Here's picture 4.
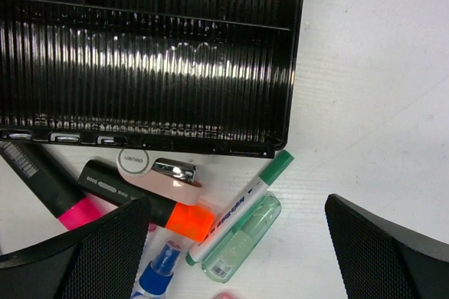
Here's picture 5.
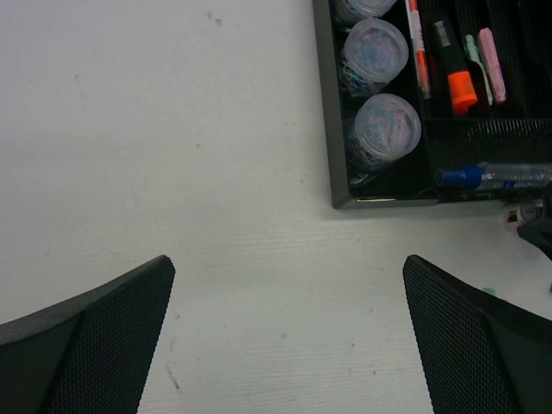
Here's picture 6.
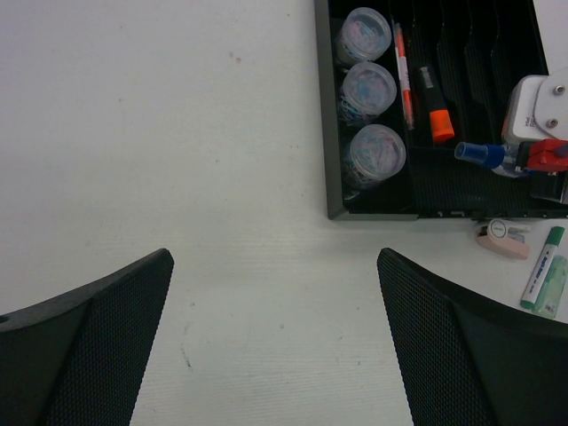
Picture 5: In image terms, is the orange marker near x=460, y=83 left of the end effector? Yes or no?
No.

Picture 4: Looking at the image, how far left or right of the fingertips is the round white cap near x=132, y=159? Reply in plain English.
Around 7 centimetres left.

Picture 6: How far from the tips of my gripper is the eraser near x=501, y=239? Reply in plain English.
Around 36 centimetres to the eraser near x=501, y=239.

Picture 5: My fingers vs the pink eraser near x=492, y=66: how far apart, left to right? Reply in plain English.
Looks like 21 centimetres right.

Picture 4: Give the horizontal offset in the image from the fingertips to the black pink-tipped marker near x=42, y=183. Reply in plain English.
Estimate: 14 centimetres left.

